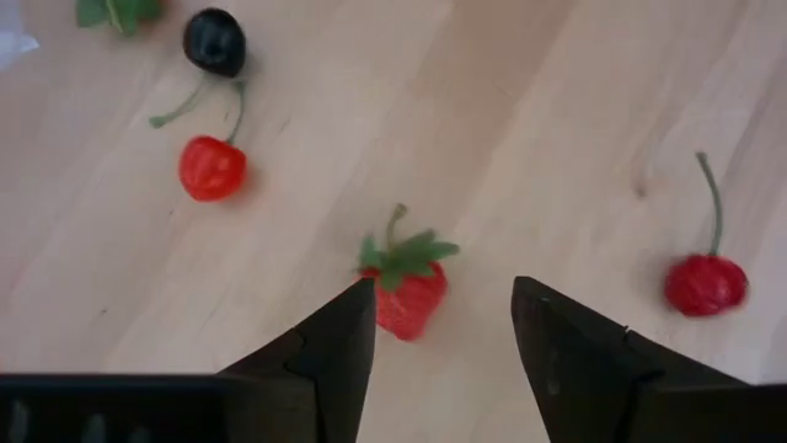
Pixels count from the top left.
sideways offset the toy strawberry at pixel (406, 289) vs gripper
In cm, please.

Left by 0.7 centimeters

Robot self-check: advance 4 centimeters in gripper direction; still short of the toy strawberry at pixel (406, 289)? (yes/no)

No

